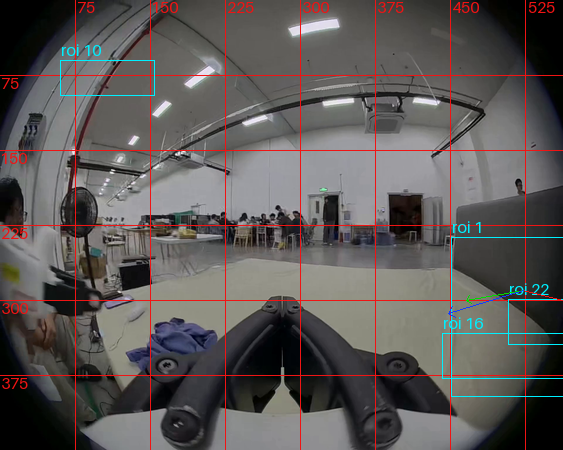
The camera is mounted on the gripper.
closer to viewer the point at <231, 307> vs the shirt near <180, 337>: the shirt near <180, 337>
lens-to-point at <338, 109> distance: 5.3 m
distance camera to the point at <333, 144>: 6.8 m
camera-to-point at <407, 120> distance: 4.9 m
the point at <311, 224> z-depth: 5.9 m
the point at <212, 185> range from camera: 9.7 m
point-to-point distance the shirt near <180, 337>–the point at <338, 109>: 7.5 m
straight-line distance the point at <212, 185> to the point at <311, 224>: 7.0 m
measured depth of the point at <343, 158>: 6.7 m
